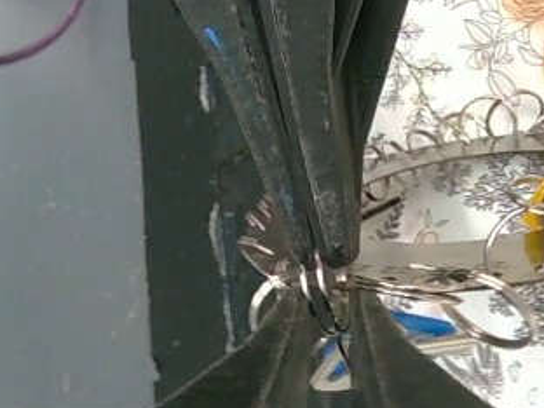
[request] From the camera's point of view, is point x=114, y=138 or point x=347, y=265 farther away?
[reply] point x=114, y=138
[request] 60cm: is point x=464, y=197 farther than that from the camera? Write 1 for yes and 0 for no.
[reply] 0
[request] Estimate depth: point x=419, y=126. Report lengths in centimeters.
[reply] 29cm
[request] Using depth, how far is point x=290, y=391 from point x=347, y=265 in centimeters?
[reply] 6cm
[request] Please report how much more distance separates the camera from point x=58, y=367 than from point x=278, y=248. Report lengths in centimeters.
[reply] 24cm
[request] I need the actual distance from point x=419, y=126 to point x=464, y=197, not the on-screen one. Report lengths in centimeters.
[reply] 4cm
